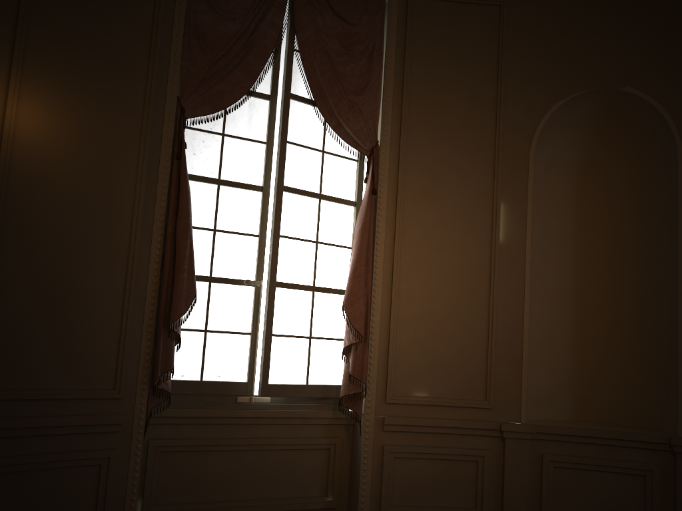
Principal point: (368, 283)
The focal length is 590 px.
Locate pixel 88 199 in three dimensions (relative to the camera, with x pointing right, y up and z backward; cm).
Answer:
(-146, 43, -308)

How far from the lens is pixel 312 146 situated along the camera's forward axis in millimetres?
3938

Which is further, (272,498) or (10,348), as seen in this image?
(272,498)

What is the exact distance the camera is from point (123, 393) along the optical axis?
10.2ft

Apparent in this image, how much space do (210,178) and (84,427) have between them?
162cm

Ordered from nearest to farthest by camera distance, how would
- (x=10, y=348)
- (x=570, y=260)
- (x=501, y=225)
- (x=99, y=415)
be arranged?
(x=10, y=348)
(x=99, y=415)
(x=501, y=225)
(x=570, y=260)

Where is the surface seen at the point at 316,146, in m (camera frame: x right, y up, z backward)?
(-0.35, 0.91, -3.96)

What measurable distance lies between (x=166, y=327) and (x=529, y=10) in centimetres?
322

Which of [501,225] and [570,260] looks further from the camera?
[570,260]

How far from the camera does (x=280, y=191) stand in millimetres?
3761

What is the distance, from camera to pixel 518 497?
371 centimetres

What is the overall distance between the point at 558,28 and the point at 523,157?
3.11ft

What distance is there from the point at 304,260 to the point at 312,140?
0.81 metres

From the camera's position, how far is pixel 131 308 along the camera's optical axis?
3.17 m

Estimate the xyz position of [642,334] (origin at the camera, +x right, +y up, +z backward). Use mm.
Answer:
(1875, -353, -4041)

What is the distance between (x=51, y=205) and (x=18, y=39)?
80 centimetres

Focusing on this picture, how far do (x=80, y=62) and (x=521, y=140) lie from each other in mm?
2711

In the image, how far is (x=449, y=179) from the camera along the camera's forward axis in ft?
13.1

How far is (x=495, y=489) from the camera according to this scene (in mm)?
3771

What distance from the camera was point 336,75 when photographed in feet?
12.8

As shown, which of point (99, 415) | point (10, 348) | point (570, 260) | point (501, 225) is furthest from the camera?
point (570, 260)

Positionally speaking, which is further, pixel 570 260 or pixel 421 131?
pixel 570 260

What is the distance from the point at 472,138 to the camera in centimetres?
402
